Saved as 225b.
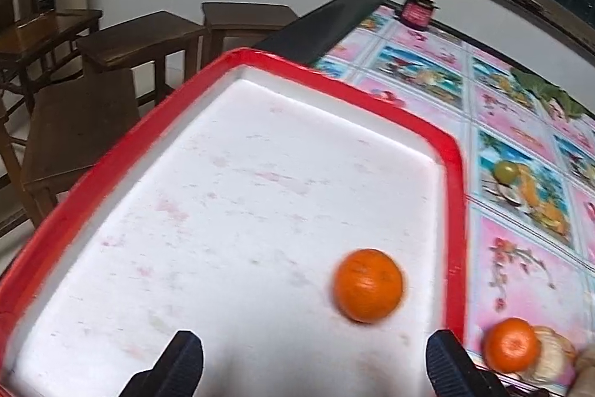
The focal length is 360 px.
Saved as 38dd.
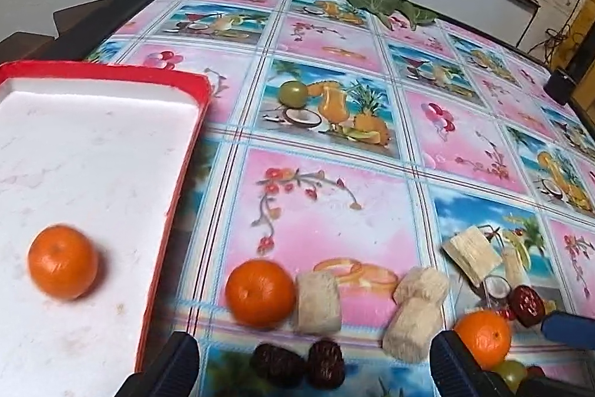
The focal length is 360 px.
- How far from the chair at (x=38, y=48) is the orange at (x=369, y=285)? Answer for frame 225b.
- ~125.3 centimetres
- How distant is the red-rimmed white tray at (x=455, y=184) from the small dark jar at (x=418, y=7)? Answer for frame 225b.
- Looks like 47.6 centimetres.
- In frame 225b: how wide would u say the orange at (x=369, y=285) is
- That'd be about 3.6 centimetres.
